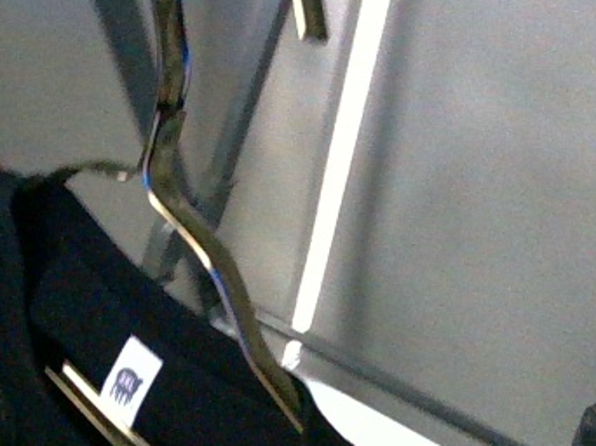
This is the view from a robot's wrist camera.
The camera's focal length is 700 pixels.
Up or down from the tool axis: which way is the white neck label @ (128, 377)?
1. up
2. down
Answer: 2. down
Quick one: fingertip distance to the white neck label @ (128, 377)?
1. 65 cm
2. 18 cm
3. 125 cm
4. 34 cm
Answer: 2. 18 cm
